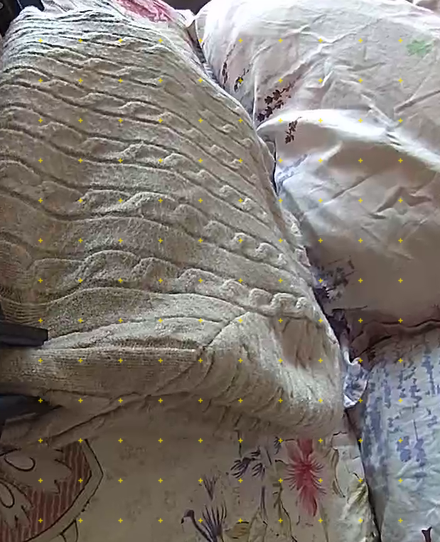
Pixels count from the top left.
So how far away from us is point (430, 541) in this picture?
About 22.1 centimetres.
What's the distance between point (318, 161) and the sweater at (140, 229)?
About 24.3 centimetres.
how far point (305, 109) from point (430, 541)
About 36.3 centimetres.
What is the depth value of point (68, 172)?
About 14.8 centimetres.
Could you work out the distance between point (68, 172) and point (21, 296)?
About 5.6 centimetres.
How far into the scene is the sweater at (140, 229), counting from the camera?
About 15.1 centimetres.
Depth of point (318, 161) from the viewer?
About 35.3 centimetres.
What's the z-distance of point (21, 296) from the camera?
About 11.2 centimetres.
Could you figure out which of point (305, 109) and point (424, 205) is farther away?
Point (305, 109).
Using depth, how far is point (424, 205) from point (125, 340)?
About 26.5 centimetres.
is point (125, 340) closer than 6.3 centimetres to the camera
Nope.
